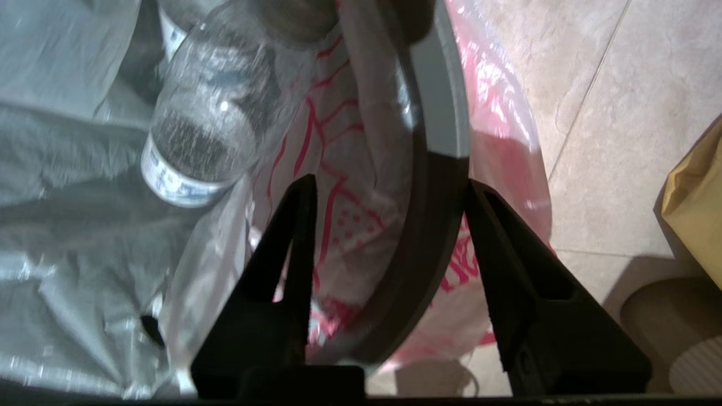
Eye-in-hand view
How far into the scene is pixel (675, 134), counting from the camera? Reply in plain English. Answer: Pixel (675, 134) is at a depth of 0.424 metres.
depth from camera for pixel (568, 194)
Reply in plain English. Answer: The depth at pixel (568, 194) is 0.456 metres.
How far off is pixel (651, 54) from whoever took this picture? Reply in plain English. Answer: From where the picture was taken, pixel (651, 54) is about 0.376 metres away.
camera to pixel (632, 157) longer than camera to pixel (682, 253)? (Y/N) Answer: N
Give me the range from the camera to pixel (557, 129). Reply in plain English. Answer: Relative to the camera, pixel (557, 129) sits at a depth of 0.413 metres.
